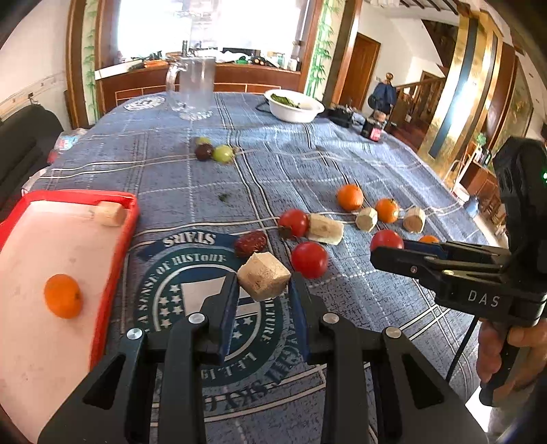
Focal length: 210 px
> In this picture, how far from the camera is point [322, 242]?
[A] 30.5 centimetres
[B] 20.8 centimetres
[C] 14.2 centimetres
[B]
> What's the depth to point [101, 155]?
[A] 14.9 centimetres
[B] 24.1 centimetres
[B]
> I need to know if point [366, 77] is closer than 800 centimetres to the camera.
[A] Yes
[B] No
[A]
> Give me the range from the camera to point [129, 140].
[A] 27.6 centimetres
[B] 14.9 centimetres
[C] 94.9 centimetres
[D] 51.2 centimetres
[A]
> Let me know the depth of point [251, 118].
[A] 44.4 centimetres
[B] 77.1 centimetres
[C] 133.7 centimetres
[A]
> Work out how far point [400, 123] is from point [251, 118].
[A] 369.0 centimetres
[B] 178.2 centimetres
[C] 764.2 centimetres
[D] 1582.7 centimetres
[A]
